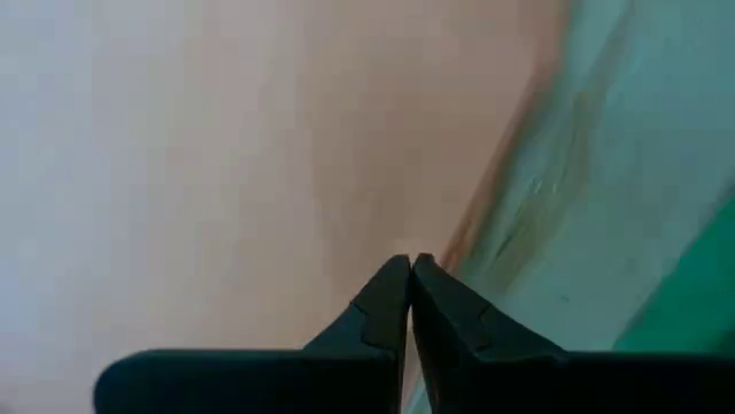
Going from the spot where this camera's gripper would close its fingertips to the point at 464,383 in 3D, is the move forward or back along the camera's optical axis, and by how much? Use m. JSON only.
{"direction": "back", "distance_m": 0.050}

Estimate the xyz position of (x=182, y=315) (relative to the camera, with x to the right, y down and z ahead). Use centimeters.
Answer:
(-8.2, 4.6, 16.1)

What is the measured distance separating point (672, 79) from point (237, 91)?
0.460 ft

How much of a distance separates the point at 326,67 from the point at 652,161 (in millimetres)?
107

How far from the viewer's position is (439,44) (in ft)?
0.39

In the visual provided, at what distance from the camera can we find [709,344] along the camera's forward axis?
0.12 meters

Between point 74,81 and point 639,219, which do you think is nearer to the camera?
point 639,219

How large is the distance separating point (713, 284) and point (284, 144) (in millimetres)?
147

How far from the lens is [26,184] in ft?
0.56

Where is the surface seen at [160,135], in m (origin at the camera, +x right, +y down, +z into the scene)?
(-0.084, -0.030, 0.148)

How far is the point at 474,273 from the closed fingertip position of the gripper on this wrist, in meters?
0.03

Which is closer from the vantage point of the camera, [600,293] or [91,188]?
[600,293]

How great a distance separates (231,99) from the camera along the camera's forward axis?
0.454 feet

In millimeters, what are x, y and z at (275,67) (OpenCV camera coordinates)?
(-34, -51, 132)

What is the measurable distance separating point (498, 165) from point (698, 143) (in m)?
0.06

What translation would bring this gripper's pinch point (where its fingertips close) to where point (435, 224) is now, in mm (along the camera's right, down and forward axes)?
(13, -14, 20)

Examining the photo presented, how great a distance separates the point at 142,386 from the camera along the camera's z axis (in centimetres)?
3.5

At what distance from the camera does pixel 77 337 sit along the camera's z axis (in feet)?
0.58

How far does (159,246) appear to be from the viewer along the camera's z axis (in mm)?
158

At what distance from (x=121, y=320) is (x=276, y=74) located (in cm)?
13.4

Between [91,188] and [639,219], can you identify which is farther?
[91,188]

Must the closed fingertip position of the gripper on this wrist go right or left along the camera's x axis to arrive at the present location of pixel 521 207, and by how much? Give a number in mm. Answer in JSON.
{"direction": "right", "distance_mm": 39}

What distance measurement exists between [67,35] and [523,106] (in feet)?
0.59

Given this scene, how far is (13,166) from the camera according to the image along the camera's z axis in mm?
169

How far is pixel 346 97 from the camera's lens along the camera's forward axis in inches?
5.06
